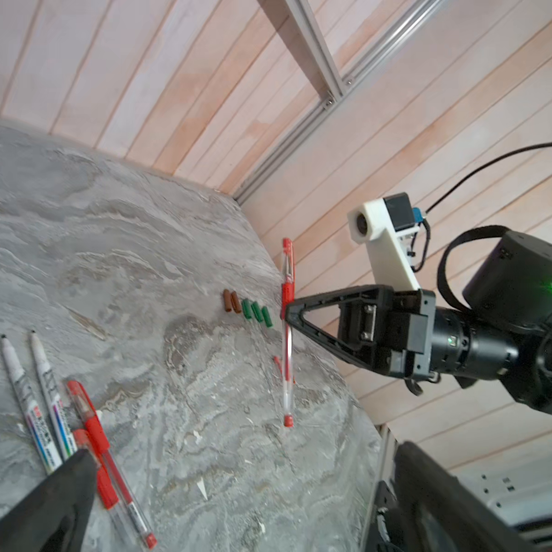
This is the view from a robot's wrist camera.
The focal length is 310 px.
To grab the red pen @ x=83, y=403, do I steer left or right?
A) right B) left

B

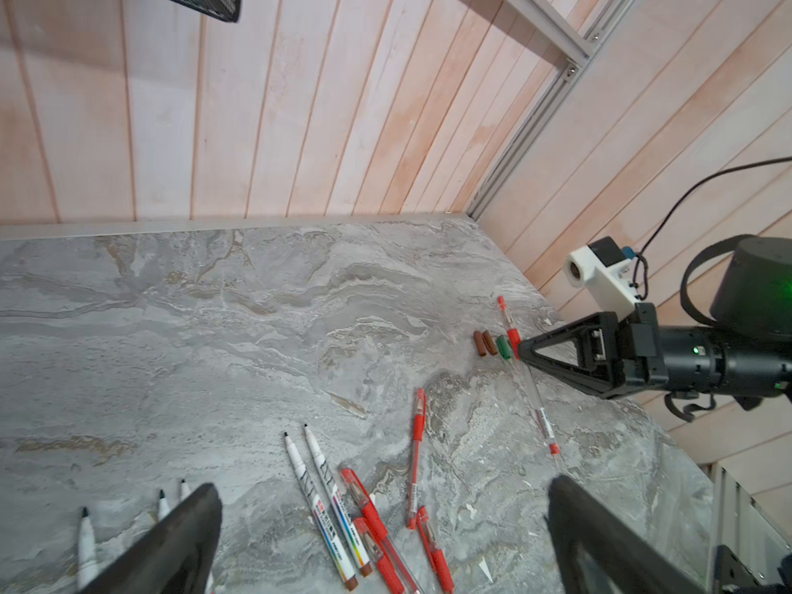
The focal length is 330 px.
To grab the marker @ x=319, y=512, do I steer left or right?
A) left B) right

A

